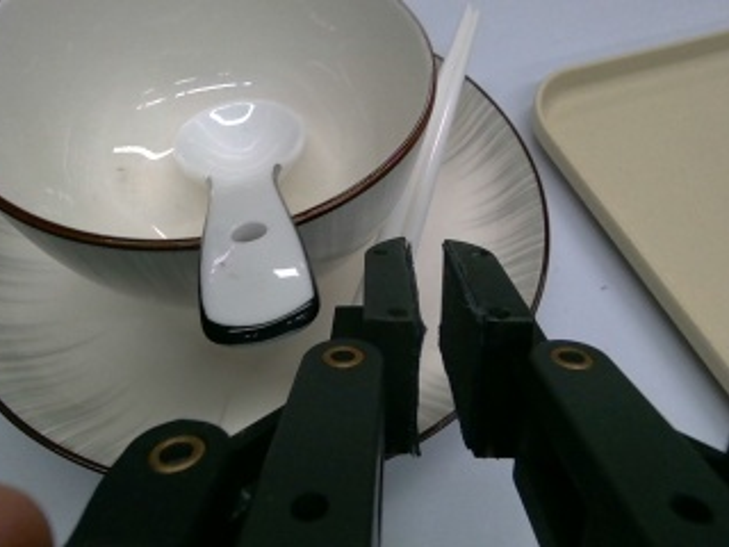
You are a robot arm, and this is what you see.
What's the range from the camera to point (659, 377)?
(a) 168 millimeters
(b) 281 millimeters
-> a
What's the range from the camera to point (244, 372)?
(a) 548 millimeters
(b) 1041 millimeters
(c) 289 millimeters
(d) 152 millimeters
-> d
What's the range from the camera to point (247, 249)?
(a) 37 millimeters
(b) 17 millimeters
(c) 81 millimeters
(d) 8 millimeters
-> c
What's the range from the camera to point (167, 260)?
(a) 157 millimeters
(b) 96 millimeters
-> b
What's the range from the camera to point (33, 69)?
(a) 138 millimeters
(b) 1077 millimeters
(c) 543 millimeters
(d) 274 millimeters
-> a
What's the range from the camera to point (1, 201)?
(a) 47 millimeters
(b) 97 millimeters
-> b
